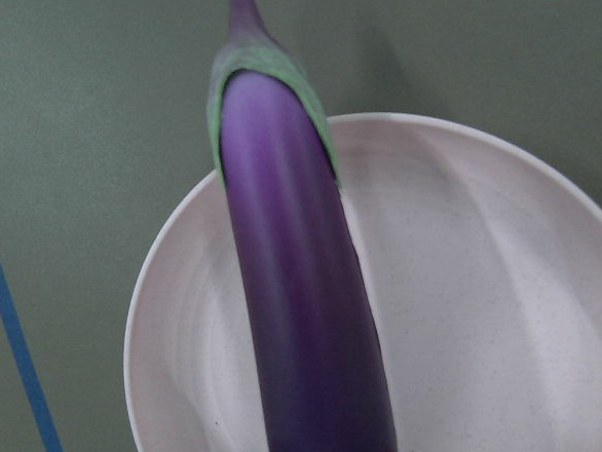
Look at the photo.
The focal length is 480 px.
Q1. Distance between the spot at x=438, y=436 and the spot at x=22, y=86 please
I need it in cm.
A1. 25.8 cm

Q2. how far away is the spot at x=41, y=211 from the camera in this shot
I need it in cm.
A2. 24.4 cm

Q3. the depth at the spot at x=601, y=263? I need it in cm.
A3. 16.2 cm

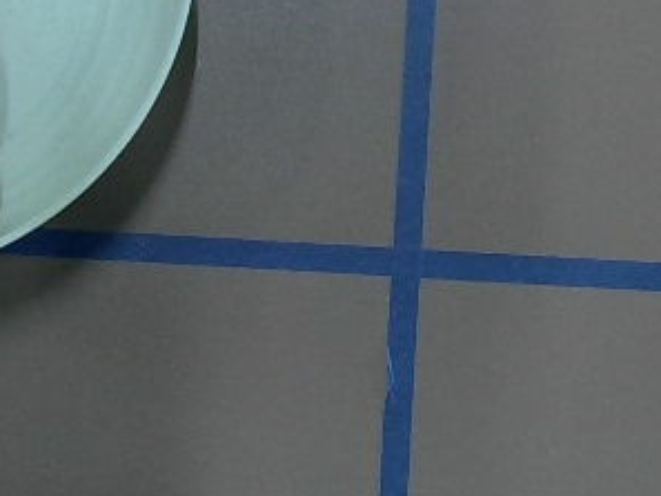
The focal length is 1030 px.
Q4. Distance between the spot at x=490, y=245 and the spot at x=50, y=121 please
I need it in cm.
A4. 16.2 cm

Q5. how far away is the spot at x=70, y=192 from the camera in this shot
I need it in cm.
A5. 33.4 cm

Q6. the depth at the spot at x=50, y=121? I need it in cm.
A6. 35.5 cm

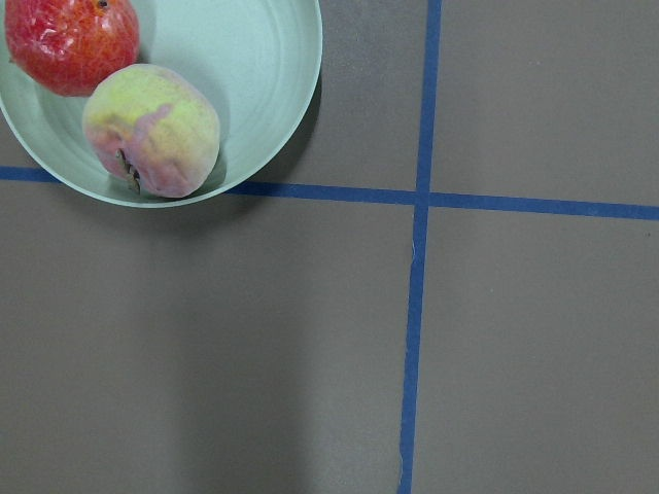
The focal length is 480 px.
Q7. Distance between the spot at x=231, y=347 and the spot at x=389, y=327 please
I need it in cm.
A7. 11.8 cm

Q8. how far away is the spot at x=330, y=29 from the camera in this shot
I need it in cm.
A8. 35.4 cm

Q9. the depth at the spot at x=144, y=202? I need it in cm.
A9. 32.6 cm

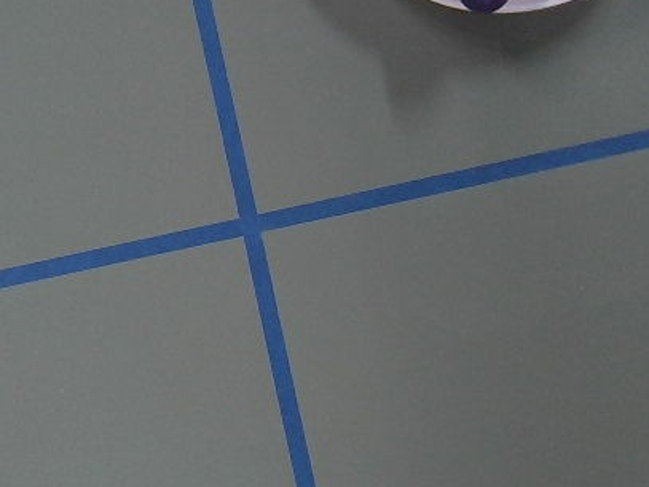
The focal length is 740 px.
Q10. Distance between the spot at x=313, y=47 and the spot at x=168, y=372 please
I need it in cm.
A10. 20.0 cm

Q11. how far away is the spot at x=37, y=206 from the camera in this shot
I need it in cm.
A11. 40.6 cm

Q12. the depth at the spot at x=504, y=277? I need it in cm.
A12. 41.8 cm

